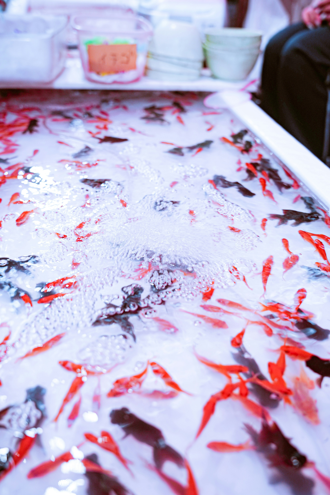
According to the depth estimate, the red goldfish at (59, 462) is 33.0cm from the camera.
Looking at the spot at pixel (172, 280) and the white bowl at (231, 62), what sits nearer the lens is the spot at pixel (172, 280).
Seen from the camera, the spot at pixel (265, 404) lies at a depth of 36.3cm.
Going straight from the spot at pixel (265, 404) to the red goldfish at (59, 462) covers 17.2cm.
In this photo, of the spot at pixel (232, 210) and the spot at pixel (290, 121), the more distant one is the spot at pixel (290, 121).
